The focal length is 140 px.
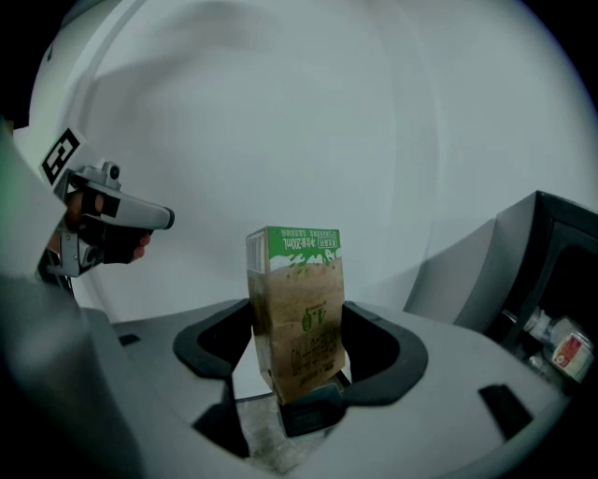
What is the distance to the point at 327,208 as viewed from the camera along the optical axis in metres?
0.347

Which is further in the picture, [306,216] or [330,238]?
[306,216]

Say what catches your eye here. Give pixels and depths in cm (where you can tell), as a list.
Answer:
- open dark fridge [550,281]
- bottle [561,348]
- small brown drink carton [296,304]: 6.6 cm

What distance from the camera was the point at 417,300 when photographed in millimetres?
394

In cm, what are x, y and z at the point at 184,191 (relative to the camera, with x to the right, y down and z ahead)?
(-21.5, -8.1, 21.4)

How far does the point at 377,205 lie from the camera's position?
0.413m

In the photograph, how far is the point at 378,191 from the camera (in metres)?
0.402

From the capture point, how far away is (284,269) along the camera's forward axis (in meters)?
0.066

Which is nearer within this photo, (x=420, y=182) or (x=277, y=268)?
(x=277, y=268)

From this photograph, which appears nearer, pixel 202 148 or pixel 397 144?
pixel 202 148

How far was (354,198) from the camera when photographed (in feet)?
1.221

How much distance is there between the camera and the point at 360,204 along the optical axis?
386mm

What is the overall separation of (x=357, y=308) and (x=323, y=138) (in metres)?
0.350

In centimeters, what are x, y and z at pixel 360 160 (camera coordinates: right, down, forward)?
(16.8, -20.5, 34.7)

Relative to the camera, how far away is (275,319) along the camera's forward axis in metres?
0.060

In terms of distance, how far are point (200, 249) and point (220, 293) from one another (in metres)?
0.117

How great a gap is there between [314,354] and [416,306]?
1.855 ft

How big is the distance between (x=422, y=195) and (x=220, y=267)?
0.565 m
